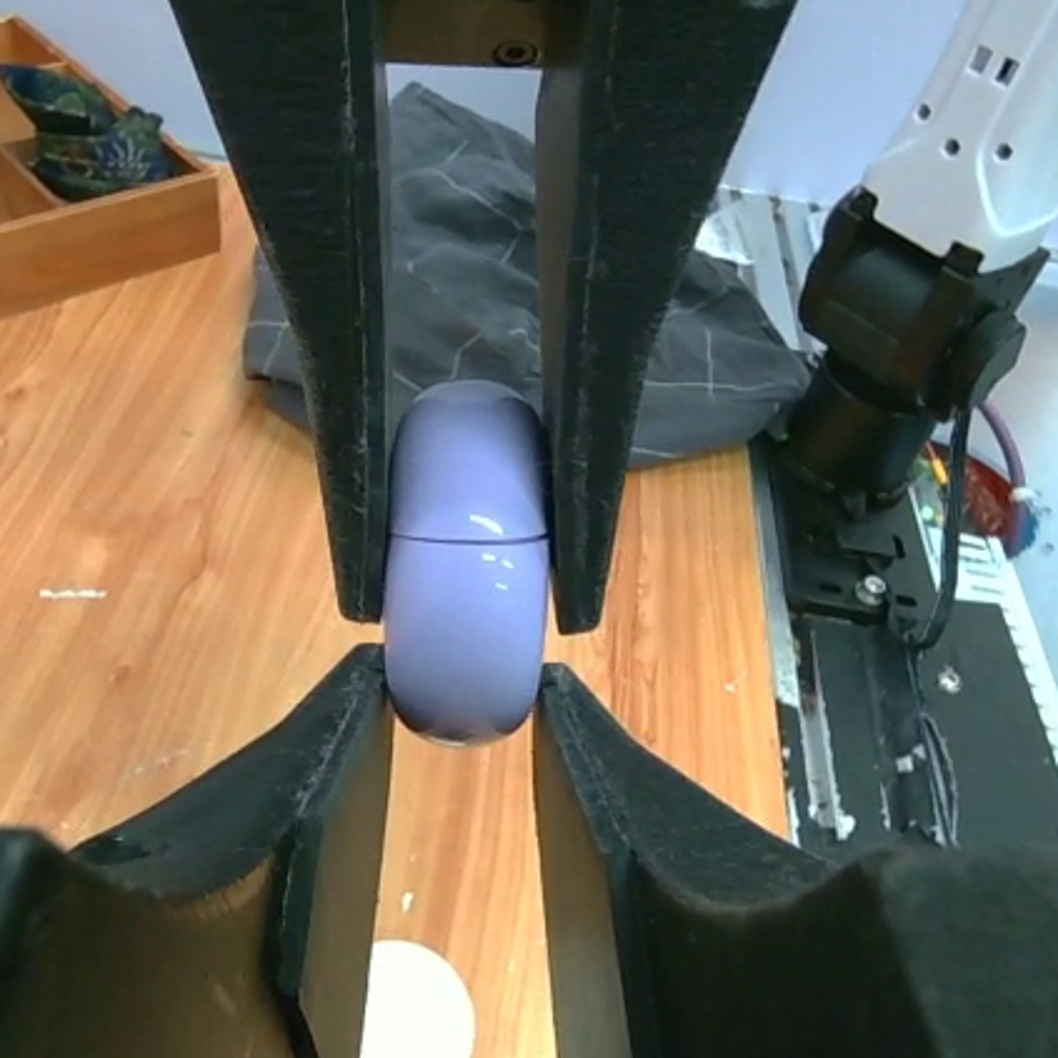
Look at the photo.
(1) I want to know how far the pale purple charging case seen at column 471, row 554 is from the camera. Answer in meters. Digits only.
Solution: 0.111
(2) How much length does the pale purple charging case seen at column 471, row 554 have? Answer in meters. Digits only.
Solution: 0.045
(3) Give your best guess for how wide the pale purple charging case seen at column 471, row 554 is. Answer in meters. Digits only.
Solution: 0.019
